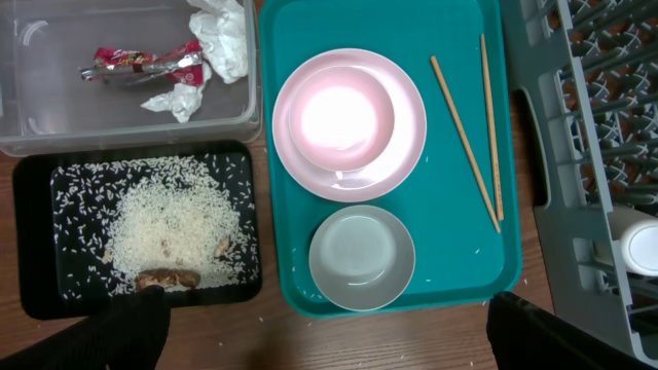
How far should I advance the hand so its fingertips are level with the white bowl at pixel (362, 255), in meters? 0.269 meters
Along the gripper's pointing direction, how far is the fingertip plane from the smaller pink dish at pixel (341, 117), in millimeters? 314 millimeters
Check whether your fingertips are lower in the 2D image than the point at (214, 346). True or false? false
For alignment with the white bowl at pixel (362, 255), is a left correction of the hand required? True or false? false
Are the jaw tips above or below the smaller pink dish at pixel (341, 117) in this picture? below
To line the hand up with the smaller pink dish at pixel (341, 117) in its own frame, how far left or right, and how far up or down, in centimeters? 1.3 centimeters right; 2.8 centimeters down
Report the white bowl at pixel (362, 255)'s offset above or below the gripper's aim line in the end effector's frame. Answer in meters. 0.191 meters down
